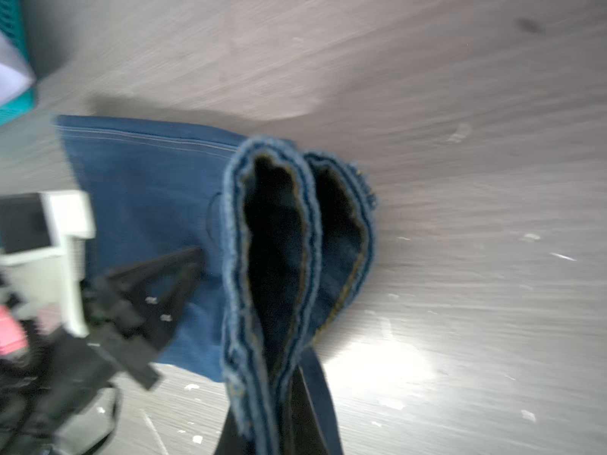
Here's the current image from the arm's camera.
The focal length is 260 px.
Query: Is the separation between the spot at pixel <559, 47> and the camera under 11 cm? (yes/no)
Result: no
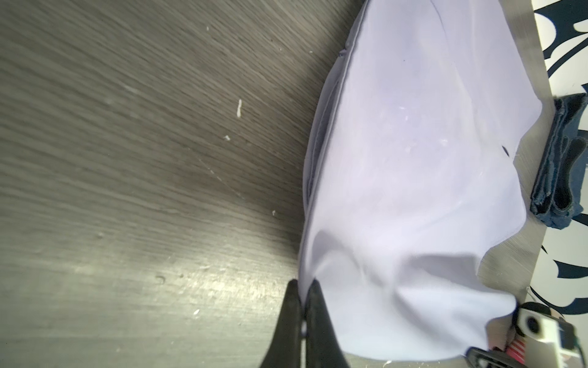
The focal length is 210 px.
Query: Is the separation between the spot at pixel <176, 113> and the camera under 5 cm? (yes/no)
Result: no
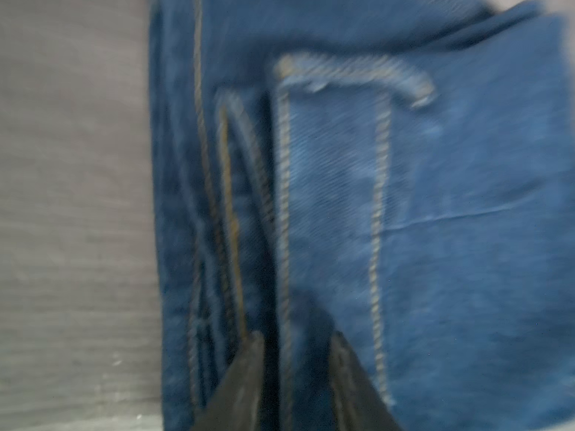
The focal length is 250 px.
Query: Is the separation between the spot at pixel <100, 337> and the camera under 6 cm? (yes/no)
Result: no
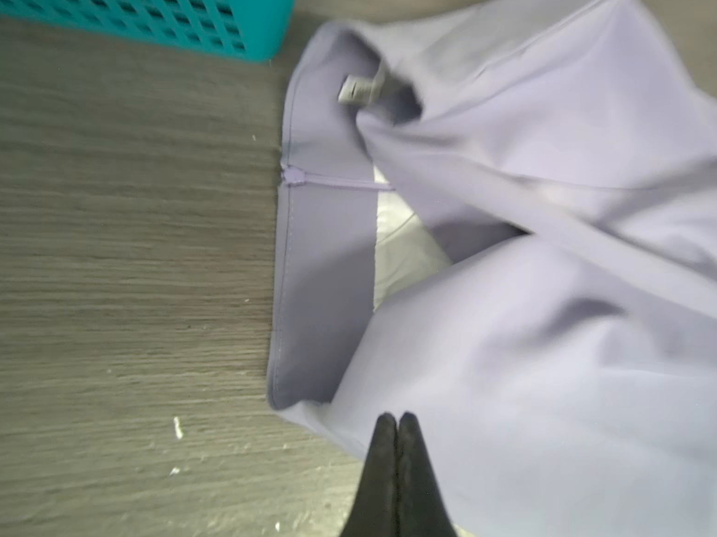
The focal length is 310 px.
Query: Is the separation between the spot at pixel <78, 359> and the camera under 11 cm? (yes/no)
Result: no
